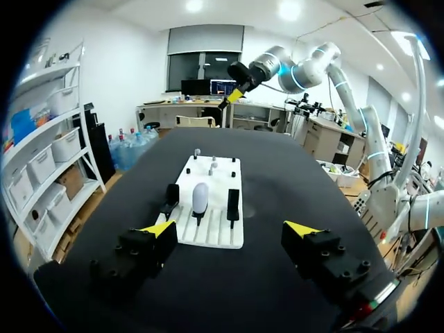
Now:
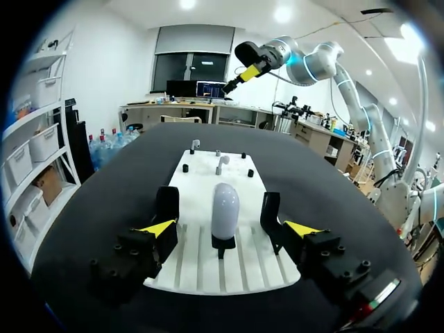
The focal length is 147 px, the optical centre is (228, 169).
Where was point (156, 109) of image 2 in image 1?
[172, 108]
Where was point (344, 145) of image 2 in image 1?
[355, 142]
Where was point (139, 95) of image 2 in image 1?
[155, 94]
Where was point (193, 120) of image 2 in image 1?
[206, 120]
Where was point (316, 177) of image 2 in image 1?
[296, 178]
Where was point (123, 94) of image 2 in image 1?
[139, 94]
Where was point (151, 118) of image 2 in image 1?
[168, 116]
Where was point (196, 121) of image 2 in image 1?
[209, 121]
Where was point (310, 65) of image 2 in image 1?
[296, 75]
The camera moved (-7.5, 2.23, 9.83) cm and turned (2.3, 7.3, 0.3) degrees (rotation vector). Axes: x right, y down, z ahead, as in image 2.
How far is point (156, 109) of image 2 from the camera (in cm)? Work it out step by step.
In image 1: (172, 108)
Lens distortion: too large to triangulate
Depth by eye ≈ 237.8 cm
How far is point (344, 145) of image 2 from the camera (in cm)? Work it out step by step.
In image 1: (355, 142)
Lens distortion: too large to triangulate
Depth by eye ≈ 165.2 cm
